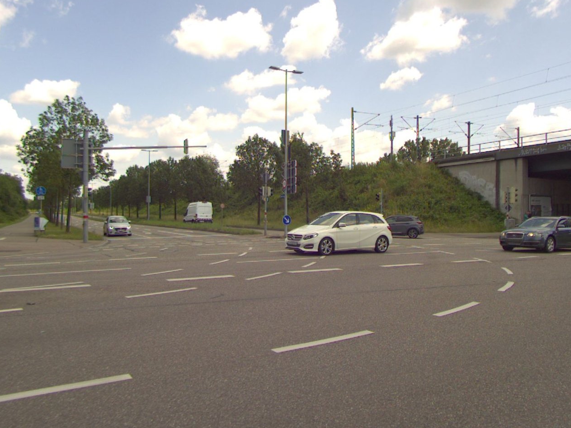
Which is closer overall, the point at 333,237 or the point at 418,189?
the point at 333,237

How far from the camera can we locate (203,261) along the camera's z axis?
1285 centimetres

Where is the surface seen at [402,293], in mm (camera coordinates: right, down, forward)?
(2032, 1331, 7952)

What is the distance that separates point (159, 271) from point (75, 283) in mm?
2358

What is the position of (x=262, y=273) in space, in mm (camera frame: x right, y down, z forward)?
(-533, 1263, 9962)

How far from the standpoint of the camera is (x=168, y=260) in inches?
514

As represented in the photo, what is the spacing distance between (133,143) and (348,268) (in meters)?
19.2

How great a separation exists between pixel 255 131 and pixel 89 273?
1691 inches

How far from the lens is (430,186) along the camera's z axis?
143 feet

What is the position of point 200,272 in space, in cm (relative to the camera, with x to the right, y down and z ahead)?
(-193, 127, 1003)

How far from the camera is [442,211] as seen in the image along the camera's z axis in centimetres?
3961

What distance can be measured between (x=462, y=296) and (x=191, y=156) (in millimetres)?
68056

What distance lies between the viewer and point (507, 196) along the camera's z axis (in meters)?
34.2

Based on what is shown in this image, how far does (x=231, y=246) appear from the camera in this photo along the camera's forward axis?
18921 millimetres

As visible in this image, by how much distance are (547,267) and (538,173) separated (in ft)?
119

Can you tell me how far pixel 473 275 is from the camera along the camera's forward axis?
10498 mm

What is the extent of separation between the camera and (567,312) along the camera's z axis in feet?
22.2

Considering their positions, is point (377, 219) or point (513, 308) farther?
point (377, 219)

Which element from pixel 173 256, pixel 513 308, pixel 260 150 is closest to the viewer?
pixel 513 308

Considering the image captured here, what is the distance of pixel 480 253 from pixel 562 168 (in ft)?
99.5

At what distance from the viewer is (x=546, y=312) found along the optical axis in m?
6.75

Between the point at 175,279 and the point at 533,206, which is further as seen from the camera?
the point at 533,206

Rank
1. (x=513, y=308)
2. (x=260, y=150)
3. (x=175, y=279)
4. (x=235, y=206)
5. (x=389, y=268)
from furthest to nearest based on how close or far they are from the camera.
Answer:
(x=235, y=206)
(x=260, y=150)
(x=389, y=268)
(x=175, y=279)
(x=513, y=308)
